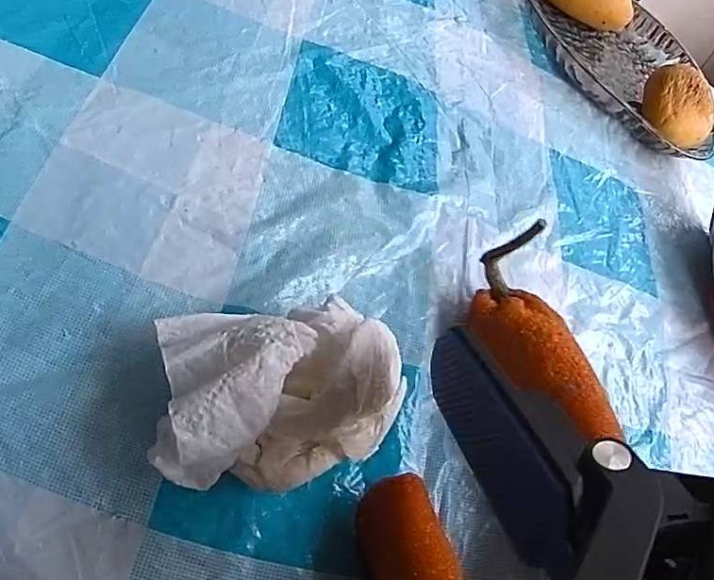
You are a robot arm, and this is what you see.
**How far is the crumpled white tissue @ (283, 406) away from the stemmed peel @ (533, 359)? Roughly is fine.**
Approximately 7cm

**Depth-wise, the crumpled white tissue @ (283, 406) or the spot at (60, 66): which comes first?**
The crumpled white tissue @ (283, 406)

**Which sits in front relative to the camera, the stemmed peel @ (533, 359) or the spot at (95, 308)?**
The spot at (95, 308)

**The spot at (58, 413) and the spot at (634, 143): which is further from the camera?**
The spot at (634, 143)

